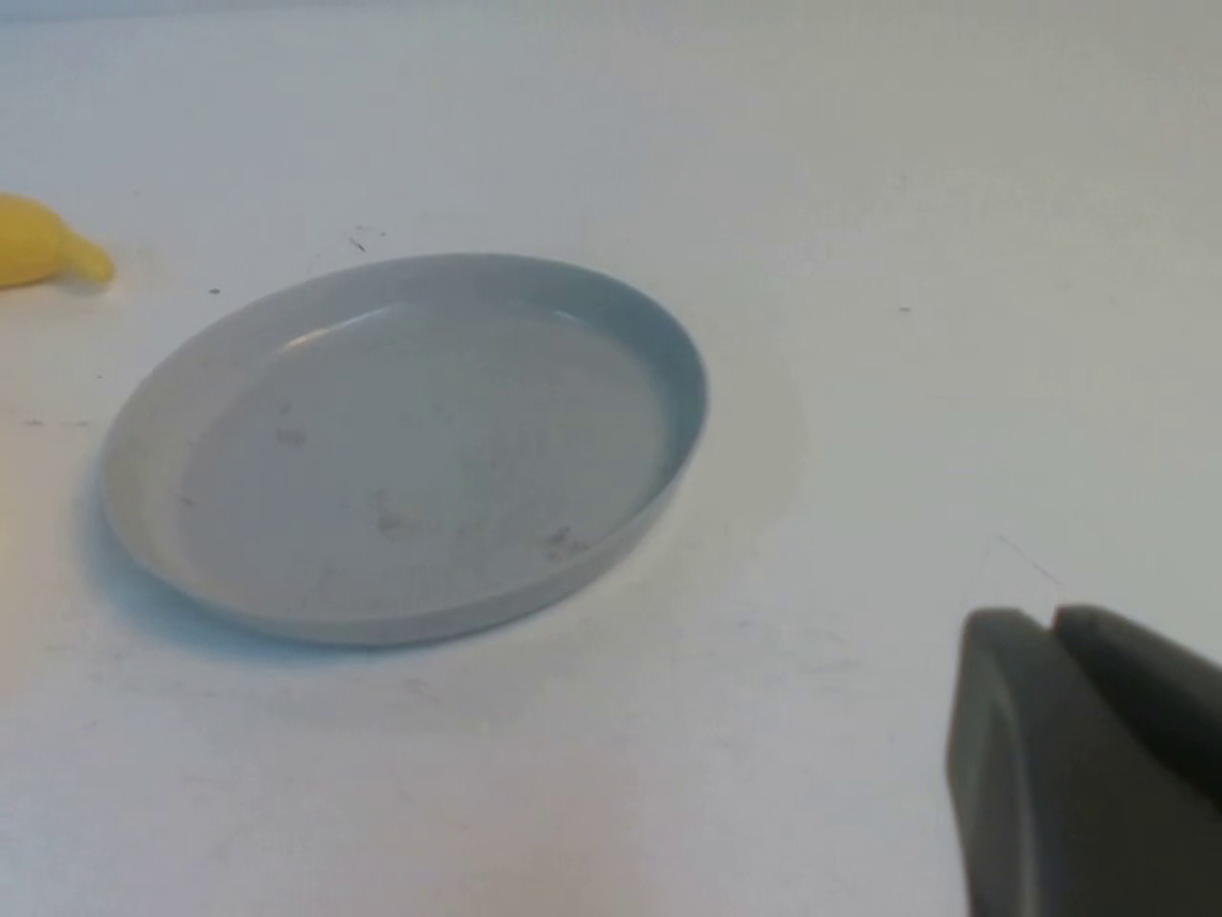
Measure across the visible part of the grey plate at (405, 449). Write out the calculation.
True size ≈ 19.2 cm
Opposite edges: (109, 517), (706, 385)
Size in the image = √((706 - 109)² + (517 - 385)²) = 611 px
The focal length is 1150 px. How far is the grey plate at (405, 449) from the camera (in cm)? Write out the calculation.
Depth = focal length × true size / size in the image = 1150 × 19.2 / 611 = 36.1 cm
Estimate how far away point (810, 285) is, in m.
0.45
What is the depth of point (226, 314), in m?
0.47
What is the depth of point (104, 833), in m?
0.29
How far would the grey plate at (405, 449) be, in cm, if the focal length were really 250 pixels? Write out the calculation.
Depth = focal length × true size / size in the image = 250 × 19.2 / 611 = 7.9 cm
